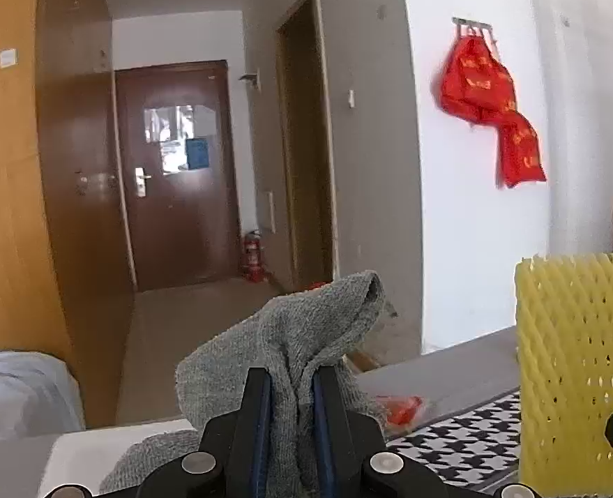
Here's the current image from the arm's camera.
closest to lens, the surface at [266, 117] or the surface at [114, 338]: the surface at [114, 338]
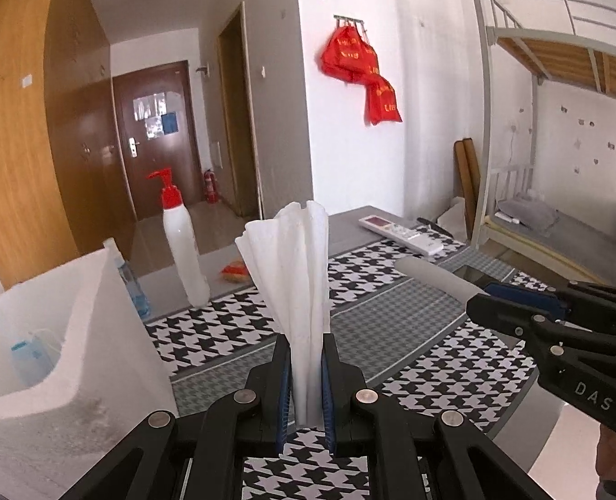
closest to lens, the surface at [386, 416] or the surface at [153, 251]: the surface at [386, 416]
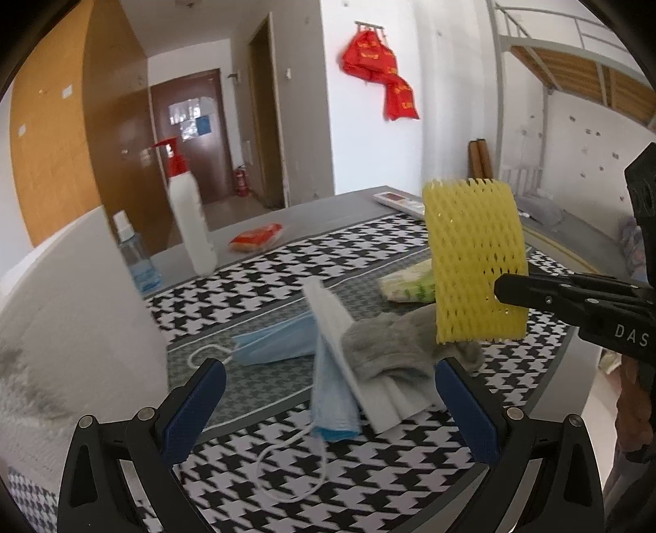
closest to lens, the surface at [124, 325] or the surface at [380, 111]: the surface at [124, 325]
